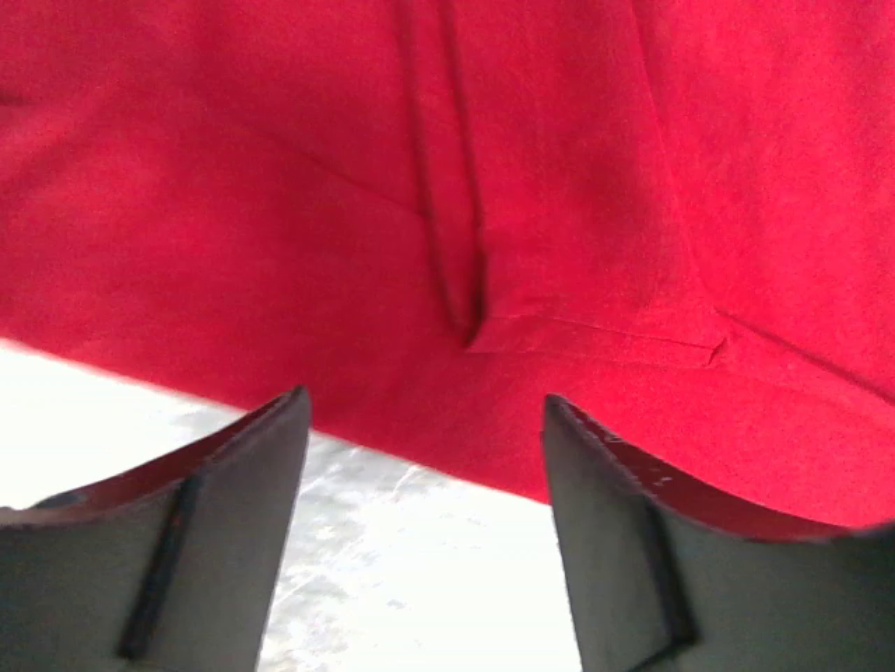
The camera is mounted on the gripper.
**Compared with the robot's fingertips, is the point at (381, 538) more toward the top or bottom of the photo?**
The point at (381, 538) is nearer the bottom of the photo than the robot's fingertips.

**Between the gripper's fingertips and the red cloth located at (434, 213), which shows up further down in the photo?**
The gripper's fingertips are further down in the photo.

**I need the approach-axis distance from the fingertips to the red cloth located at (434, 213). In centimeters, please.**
Projected onto the approach axis, the distance from the fingertips to the red cloth located at (434, 213) comes to 6.1cm.

